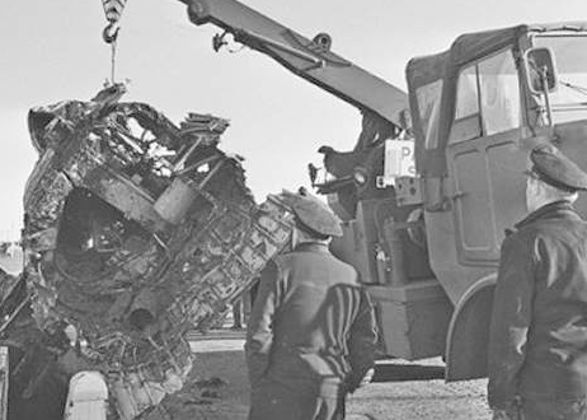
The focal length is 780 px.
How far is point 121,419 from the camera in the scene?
5589 millimetres

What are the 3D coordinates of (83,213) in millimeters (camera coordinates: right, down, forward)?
(-1713, 26, 6339)

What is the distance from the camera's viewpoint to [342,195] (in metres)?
6.88

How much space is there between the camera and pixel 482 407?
20.5 ft

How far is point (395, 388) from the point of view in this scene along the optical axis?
7.09 meters

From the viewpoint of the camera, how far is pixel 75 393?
4.22 metres

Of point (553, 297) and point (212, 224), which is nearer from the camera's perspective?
point (553, 297)

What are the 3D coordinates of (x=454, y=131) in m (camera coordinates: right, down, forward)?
(1.04, -0.51, 5.11)

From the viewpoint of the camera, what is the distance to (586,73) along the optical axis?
4500mm

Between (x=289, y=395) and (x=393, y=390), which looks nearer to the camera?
(x=289, y=395)

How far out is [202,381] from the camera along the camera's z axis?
7.63m

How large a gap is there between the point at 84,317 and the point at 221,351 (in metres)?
3.82

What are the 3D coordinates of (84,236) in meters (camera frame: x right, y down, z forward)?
(-1.71, 0.21, 6.36)

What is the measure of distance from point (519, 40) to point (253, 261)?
2589 mm

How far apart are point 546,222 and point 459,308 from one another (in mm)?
1436

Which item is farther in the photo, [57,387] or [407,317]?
[57,387]

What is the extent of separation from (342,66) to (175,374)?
10.3 feet

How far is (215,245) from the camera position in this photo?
6.13 metres

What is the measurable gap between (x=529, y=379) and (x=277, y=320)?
3.59 ft

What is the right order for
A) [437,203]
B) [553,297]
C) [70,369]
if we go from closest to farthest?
[553,297] < [437,203] < [70,369]

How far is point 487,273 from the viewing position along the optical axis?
467 cm

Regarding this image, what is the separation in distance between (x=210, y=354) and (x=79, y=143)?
416 cm

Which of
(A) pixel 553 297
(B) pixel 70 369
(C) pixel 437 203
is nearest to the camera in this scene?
(A) pixel 553 297
